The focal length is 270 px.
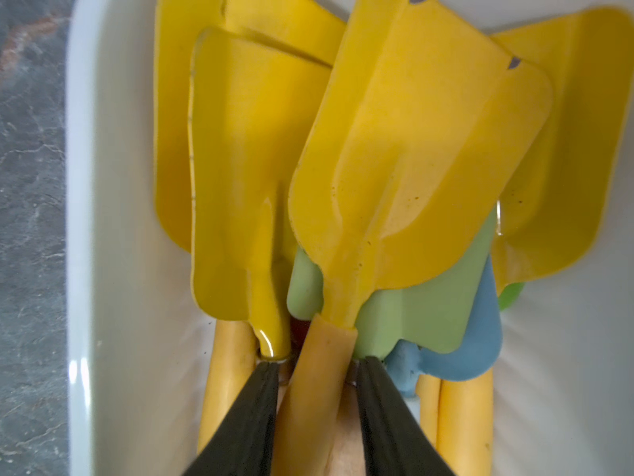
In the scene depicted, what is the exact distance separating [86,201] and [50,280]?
10.5 cm

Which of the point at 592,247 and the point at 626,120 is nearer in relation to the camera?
the point at 626,120

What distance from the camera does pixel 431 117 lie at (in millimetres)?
80

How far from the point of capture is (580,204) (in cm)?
9.3

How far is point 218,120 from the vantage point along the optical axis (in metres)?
0.073

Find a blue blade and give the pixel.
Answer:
(478, 354)

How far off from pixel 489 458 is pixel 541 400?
0.110 feet

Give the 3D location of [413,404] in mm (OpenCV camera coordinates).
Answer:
(37, 60, 104)

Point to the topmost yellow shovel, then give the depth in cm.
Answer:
(404, 173), 8.3 cm

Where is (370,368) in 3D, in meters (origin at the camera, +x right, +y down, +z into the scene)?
(0.017, 0.039, 0.087)

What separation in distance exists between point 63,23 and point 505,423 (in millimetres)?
256

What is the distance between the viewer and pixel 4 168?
0.395 feet

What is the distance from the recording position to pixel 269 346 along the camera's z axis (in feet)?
0.290

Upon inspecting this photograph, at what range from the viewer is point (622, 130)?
0.079m

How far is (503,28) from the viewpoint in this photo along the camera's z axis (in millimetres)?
83

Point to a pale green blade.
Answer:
(429, 313)

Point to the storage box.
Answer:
(125,247)

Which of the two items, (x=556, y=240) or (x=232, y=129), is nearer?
(x=232, y=129)

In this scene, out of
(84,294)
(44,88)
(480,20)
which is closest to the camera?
(84,294)

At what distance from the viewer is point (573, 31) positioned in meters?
0.075
